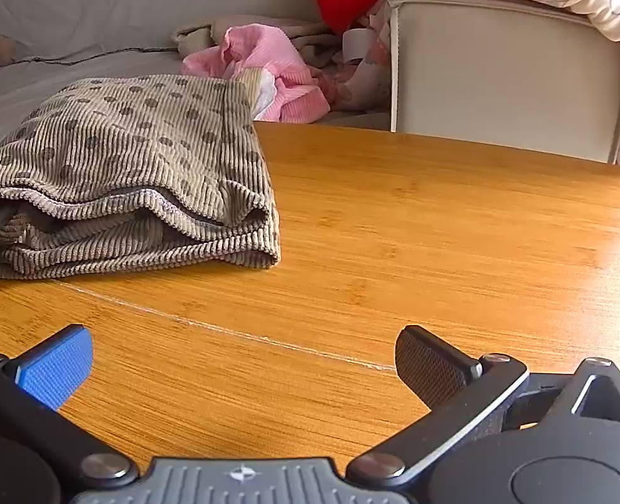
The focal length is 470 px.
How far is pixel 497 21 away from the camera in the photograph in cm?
36.5

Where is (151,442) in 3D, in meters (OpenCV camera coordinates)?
(-0.057, 0.073, 0.159)

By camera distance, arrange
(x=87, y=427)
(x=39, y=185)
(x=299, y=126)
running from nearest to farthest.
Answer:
(x=87, y=427) < (x=39, y=185) < (x=299, y=126)

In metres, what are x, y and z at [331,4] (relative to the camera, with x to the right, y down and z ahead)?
(0.053, -0.455, 0.783)

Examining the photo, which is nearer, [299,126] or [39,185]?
[39,185]

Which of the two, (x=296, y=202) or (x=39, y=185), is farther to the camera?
(x=296, y=202)

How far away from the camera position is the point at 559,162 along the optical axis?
1.189 feet

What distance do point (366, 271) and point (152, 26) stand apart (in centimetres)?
116.0

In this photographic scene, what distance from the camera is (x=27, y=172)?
9.83 inches

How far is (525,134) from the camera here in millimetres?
413

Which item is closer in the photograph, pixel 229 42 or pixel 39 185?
pixel 39 185

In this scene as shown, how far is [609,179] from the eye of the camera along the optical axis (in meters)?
0.339

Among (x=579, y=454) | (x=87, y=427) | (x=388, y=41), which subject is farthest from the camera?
(x=388, y=41)

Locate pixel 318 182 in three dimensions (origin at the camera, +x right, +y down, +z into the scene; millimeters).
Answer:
(6, -49, 331)

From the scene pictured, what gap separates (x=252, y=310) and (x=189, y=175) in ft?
0.310

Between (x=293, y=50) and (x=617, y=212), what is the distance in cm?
42.1

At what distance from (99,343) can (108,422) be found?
0.048 meters

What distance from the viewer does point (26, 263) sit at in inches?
8.79

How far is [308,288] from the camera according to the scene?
0.771 feet

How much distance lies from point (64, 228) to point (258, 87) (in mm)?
335

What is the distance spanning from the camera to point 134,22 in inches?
44.85

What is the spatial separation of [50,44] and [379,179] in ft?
4.814

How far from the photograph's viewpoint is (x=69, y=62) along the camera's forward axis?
1.225 meters
